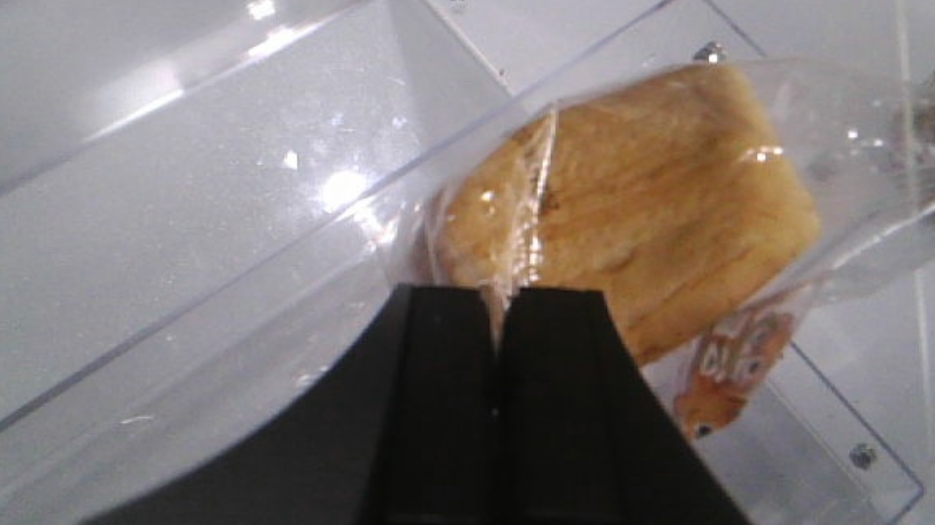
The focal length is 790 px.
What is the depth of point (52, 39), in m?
0.34
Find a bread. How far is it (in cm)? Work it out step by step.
Position in the image: (654, 194)
Endpoints: (560, 110), (686, 342)
Apparent size = sqrt((686 - 560)^2 + (342 - 110)^2) = 264 px
True size ≈ 5.0 cm
Distance from the camera = focal length * true size / apparent size = 790 * 5.0 / 264 = 15.0 cm
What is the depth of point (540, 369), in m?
0.09
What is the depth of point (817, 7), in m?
0.40
